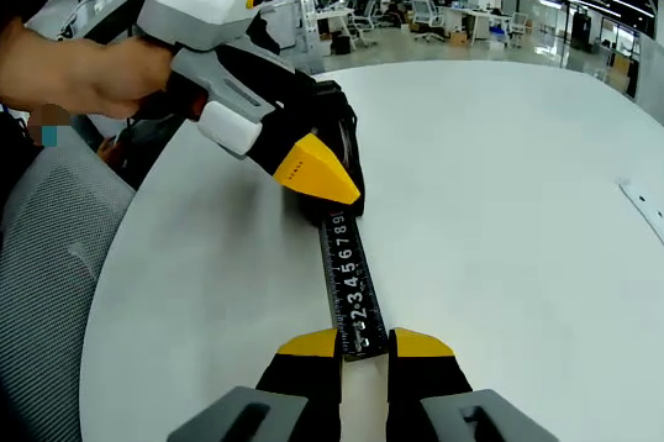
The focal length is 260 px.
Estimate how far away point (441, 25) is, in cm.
390.6
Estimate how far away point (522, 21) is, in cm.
351.5
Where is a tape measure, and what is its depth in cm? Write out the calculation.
Position in the image: (348, 280)
Edges: (329, 291), (370, 279)
Span in pixels = sqrt((370 - 329)**2 + (291 - 279)**2) = 43 px
Actual span ~ 2.2 cm
Distance from the camera = focal length * actual span / span in pixels = 260 * 2.2 / 43 = 13.3 cm
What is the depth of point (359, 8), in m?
4.190
